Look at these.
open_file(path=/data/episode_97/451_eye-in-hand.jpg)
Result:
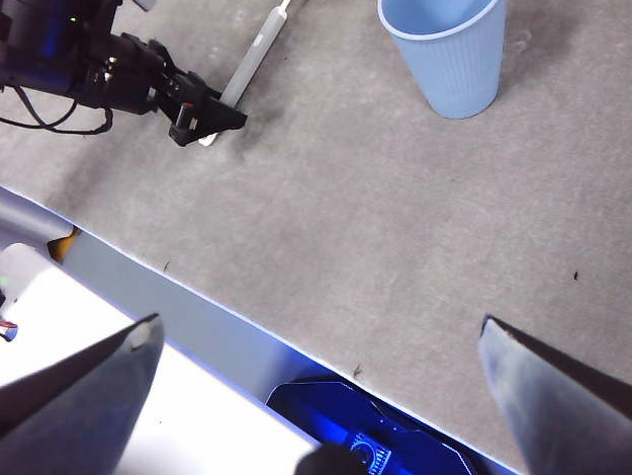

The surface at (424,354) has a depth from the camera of thirty-two centimetres.
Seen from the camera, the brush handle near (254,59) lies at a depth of forty-nine centimetres.
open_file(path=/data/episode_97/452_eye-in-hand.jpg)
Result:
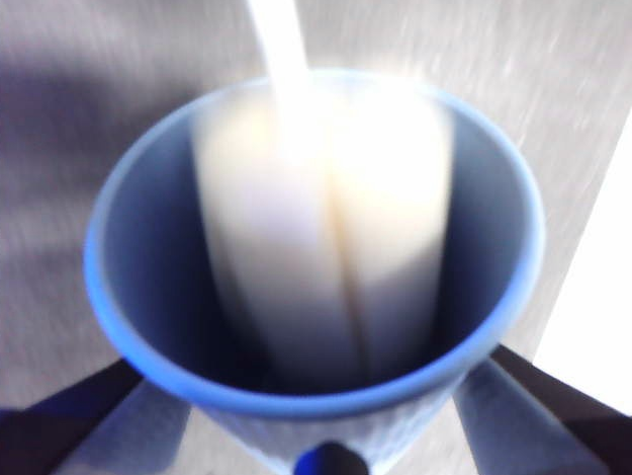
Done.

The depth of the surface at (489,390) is ten centimetres.
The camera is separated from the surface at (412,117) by ten centimetres.
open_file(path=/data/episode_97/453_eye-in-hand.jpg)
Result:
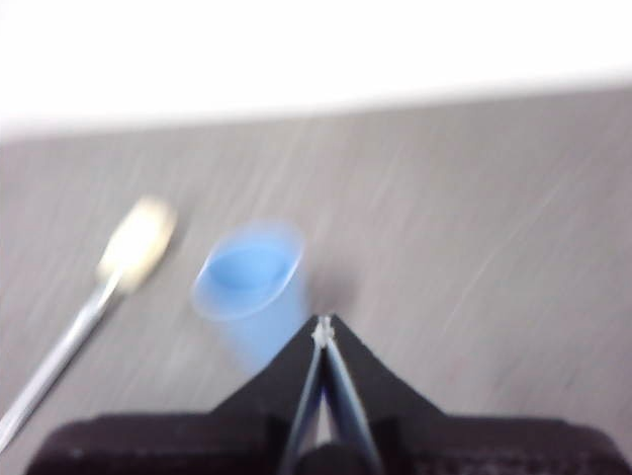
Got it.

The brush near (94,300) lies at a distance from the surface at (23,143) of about fifty-two centimetres.
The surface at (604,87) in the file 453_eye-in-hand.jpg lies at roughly sixty-five centimetres from the camera.
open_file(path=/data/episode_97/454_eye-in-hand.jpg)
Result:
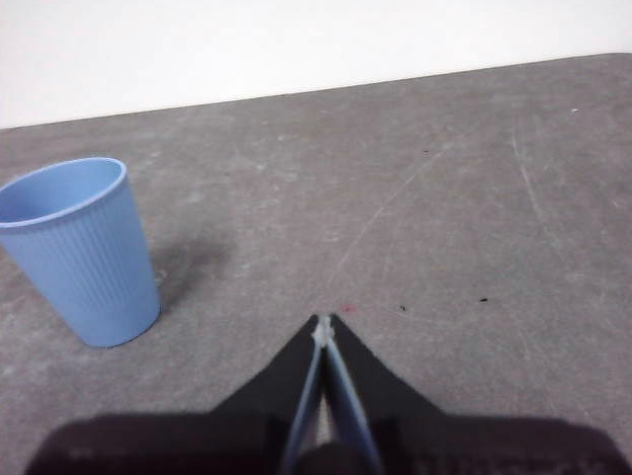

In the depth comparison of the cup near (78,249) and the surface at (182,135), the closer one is the cup near (78,249).
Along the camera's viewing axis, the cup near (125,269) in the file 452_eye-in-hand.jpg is eight centimetres out.
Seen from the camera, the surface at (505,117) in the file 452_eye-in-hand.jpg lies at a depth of thirty-two centimetres.
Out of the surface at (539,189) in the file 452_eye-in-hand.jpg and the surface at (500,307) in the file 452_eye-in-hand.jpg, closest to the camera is the surface at (500,307) in the file 452_eye-in-hand.jpg.
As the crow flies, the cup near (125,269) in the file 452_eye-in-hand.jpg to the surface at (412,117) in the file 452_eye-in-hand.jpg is seven centimetres.
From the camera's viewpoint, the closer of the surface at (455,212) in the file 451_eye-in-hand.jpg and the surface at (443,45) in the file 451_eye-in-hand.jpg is the surface at (443,45) in the file 451_eye-in-hand.jpg.
